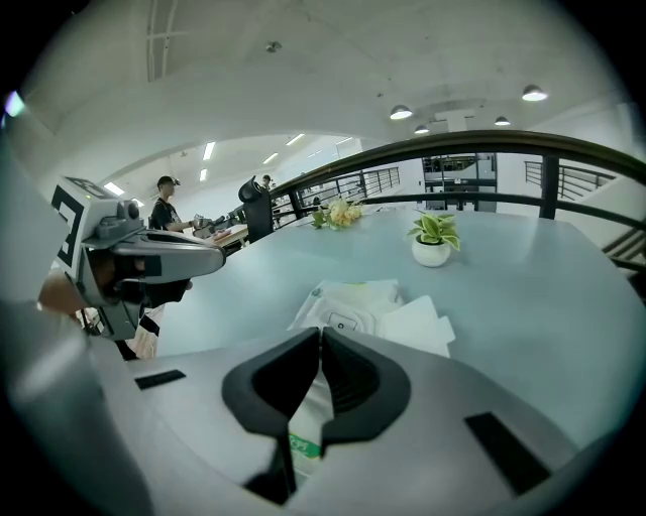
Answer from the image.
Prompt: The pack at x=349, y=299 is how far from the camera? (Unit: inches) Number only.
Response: 6.3

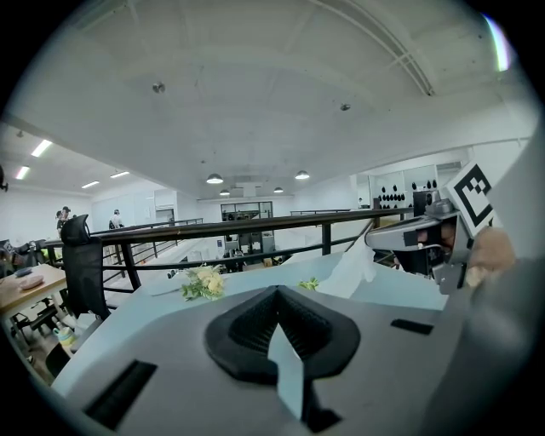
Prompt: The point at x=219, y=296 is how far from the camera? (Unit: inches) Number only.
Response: 15.8

